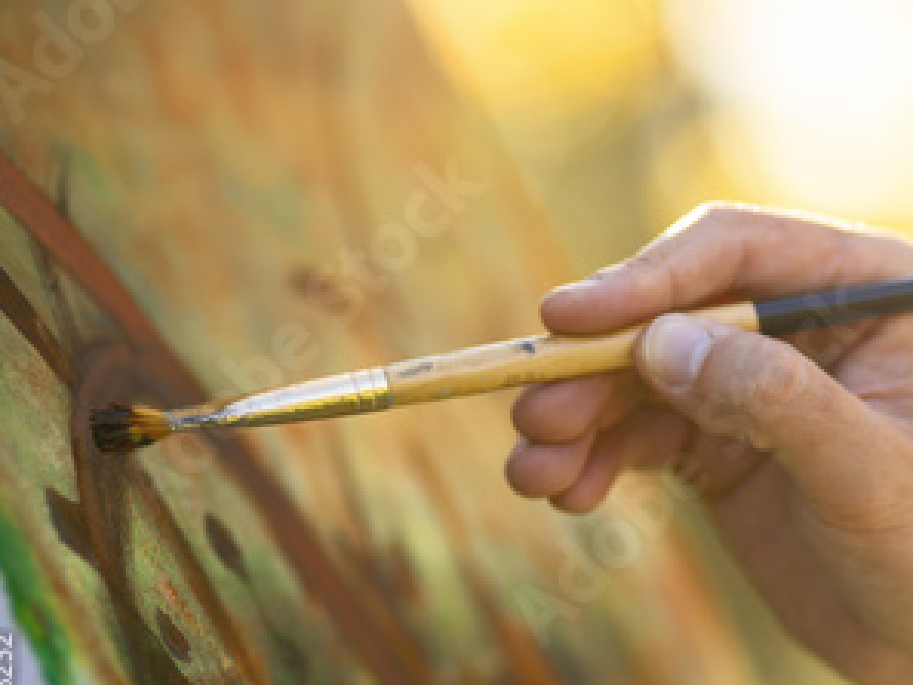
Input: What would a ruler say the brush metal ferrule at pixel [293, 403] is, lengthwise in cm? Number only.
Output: 4.5
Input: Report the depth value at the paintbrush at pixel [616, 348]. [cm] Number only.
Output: 52.6
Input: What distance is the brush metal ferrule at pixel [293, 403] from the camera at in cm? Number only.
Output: 48.1
